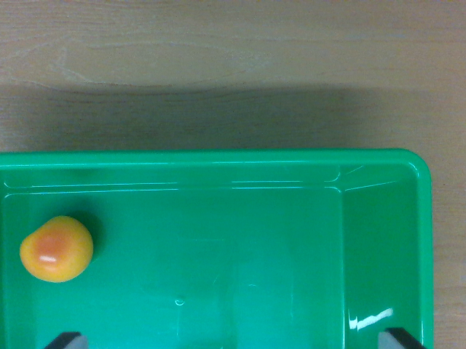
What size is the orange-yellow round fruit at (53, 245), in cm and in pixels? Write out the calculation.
Actual span ≈ 5.5 cm
Endpoints: (40, 226), (76, 275)
Span in the image = √((76 - 40)² + (275 - 226)²) = 61 px
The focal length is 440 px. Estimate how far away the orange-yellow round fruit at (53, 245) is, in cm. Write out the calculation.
Depth = focal length × actual span / span in the image = 440 × 5.5 / 61 = 39.7 cm
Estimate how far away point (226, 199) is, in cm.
45.6
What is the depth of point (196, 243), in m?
0.454
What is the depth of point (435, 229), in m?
0.475
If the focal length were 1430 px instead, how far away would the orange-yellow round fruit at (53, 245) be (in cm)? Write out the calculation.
Depth = focal length × actual span / span in the image = 1430 × 5.5 / 61 = 128.9 cm
